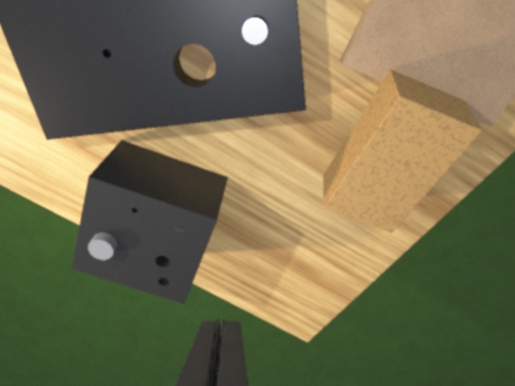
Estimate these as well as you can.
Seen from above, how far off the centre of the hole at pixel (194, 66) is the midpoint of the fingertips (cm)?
about 6 cm
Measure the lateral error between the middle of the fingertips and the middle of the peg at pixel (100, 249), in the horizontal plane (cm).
about 12 cm
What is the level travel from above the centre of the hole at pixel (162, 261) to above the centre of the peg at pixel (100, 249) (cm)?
about 4 cm
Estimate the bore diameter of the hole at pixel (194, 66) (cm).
about 3 cm
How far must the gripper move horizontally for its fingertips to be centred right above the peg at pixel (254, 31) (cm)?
about 7 cm
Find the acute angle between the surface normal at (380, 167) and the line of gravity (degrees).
about 10 degrees
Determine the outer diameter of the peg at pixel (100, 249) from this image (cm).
about 2 cm
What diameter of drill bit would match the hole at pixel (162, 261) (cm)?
about 1 cm
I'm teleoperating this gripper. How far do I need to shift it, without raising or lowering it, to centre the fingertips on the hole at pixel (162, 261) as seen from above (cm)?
about 11 cm
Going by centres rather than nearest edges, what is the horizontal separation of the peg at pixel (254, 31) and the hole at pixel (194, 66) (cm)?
about 5 cm
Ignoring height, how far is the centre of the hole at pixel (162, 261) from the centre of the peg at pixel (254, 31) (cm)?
about 17 cm
